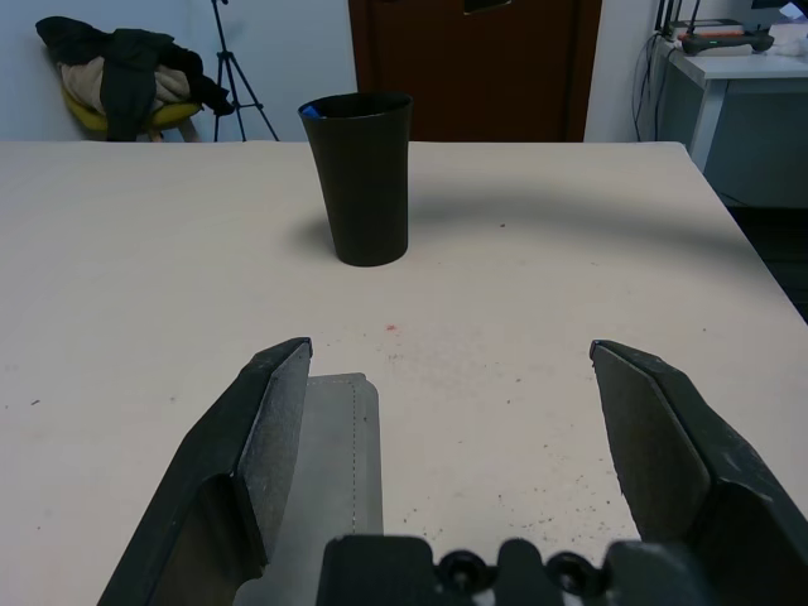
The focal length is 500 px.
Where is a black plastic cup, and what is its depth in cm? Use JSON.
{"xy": [357, 131], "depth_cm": 31.9}
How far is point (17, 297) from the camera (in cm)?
38.3
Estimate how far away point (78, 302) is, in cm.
37.2
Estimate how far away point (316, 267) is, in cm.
39.3
